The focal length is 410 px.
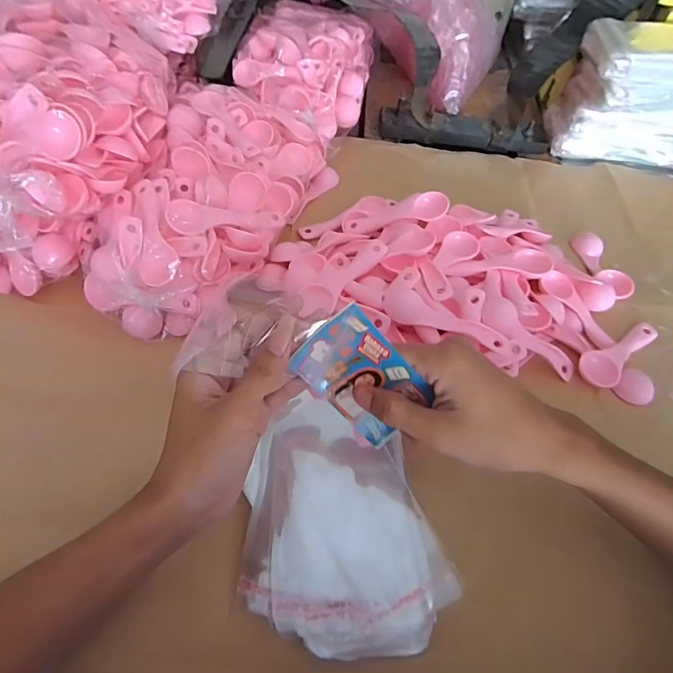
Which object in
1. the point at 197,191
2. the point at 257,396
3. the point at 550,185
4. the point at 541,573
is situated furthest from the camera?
the point at 550,185

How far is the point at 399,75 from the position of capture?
2.264 feet

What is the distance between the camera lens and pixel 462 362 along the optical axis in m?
0.246

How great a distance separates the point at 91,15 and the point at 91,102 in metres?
0.149

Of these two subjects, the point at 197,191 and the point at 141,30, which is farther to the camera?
the point at 141,30

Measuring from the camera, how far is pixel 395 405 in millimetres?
257

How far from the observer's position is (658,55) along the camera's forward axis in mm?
506

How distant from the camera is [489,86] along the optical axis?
2.298 ft

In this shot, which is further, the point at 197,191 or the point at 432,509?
the point at 197,191

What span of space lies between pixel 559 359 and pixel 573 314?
5.4cm

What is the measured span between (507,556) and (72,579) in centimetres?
30.8

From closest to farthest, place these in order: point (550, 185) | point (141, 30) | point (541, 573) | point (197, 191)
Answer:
point (541, 573), point (197, 191), point (141, 30), point (550, 185)

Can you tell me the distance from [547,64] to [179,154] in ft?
1.665

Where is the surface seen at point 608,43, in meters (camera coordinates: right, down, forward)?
(0.320, -0.344, 0.498)

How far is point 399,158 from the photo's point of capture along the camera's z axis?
59.5cm

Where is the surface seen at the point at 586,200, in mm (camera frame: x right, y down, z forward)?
(325, -177, 551)

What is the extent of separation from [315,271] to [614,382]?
0.975 feet

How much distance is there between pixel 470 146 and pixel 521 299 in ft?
1.019

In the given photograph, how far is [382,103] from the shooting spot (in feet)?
2.093

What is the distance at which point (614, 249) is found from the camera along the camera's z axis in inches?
19.93

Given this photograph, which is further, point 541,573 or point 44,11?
point 44,11

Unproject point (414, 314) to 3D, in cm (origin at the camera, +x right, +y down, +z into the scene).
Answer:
(6.8, -1.9, 36.5)

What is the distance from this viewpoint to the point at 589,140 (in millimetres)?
577
